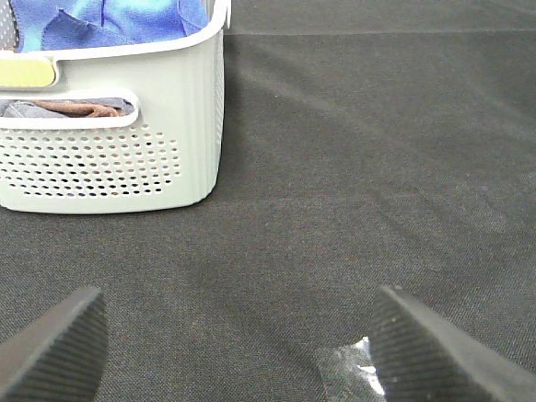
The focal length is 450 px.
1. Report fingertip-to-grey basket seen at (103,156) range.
307mm
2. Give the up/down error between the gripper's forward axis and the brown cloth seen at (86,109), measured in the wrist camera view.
1mm up
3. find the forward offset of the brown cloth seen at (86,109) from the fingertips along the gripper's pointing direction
326mm
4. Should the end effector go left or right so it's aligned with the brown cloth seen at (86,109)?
Left
